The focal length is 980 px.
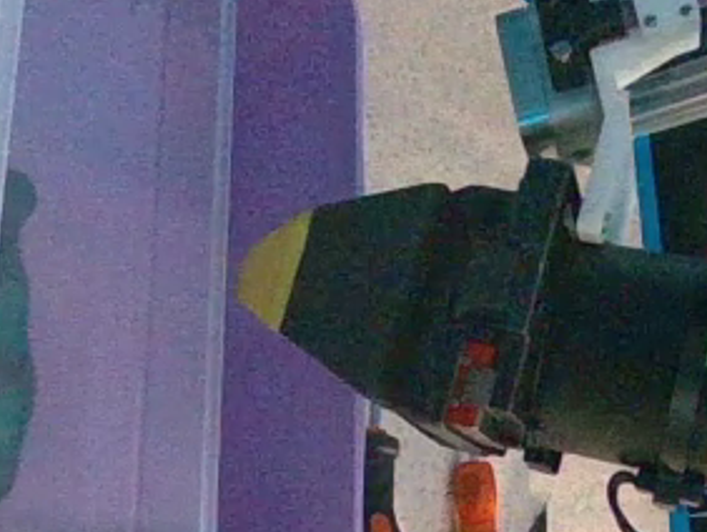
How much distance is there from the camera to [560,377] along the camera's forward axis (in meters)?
0.226

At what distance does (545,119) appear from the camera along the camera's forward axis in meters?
0.258

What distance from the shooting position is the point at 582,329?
224 millimetres

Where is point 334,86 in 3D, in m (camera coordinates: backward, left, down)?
(-0.366, 0.006, -0.064)

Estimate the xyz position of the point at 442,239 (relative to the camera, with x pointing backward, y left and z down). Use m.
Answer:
(-0.243, -0.022, -0.006)

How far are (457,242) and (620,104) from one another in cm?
5.9

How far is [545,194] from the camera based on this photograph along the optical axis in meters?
0.225

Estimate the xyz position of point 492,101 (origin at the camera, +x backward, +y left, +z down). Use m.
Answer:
(-0.631, -0.089, -0.103)

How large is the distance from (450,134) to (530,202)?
35.8cm

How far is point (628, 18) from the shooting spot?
253mm

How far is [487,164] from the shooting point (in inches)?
23.93

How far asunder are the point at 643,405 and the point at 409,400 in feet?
0.180

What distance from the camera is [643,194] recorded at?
2.779 feet

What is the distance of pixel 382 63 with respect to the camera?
533 millimetres

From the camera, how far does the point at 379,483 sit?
1.382 feet

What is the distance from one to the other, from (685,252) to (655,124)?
11.5 cm
